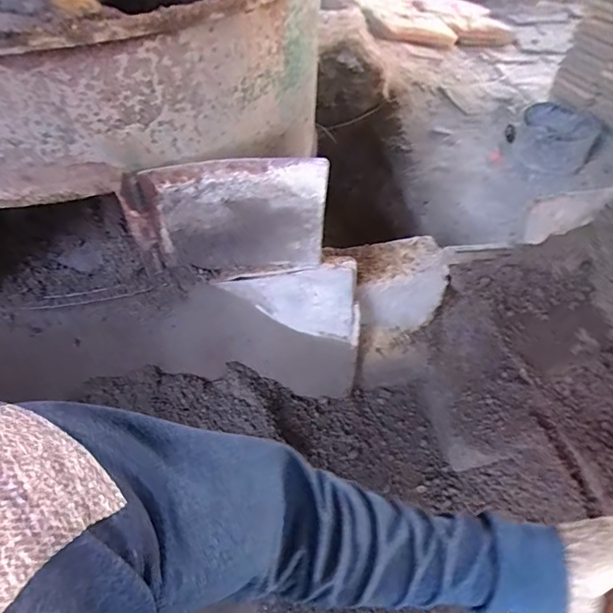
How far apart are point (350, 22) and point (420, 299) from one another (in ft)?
5.857

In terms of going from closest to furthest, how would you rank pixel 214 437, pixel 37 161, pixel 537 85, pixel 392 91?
pixel 214 437 < pixel 37 161 < pixel 392 91 < pixel 537 85

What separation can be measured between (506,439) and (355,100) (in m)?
1.611

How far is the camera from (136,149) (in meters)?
0.848

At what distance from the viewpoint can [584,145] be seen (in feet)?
5.874

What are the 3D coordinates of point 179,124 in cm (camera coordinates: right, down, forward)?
(-24.2, -34.5, 85.8)

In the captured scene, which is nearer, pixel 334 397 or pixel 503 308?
pixel 503 308

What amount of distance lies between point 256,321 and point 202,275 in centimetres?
20.8

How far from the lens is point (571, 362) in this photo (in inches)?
28.14

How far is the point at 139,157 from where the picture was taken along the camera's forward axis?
0.866 m

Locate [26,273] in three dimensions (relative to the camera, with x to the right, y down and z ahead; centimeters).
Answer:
(-62.9, -7.3, 101.4)

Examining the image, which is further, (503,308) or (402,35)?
(402,35)

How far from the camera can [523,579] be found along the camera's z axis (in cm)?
37.1

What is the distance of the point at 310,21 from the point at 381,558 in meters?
1.088

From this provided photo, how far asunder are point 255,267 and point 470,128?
4.967ft

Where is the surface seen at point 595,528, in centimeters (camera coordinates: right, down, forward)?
(24.0, 18.5, 37.5)

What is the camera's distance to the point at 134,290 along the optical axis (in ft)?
3.495

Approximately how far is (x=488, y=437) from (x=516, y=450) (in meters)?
0.081

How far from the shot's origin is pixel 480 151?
2.031 meters

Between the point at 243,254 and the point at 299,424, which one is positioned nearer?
the point at 243,254

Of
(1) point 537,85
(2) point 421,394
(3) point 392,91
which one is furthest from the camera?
(1) point 537,85

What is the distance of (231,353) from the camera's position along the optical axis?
4.141 feet

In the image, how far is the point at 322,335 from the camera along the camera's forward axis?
130.9cm
